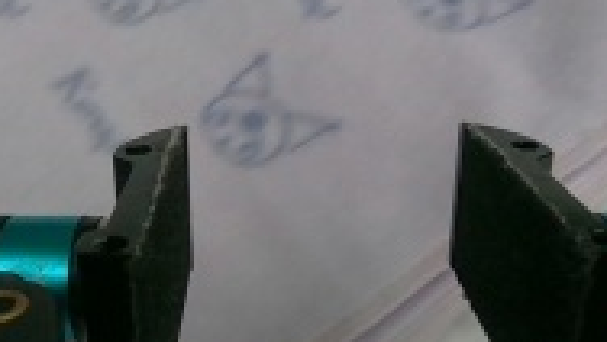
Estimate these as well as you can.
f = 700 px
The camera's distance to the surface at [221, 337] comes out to 0.139 m.
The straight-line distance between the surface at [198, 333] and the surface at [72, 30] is 0.088 m.
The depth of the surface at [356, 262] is 0.147 m.
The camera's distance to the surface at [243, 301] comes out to 0.143 m.
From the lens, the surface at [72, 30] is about 0.177 m away.
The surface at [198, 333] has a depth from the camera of 0.140 m.
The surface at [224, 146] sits 0.161 m from the camera.
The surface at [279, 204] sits 0.153 m from the camera.
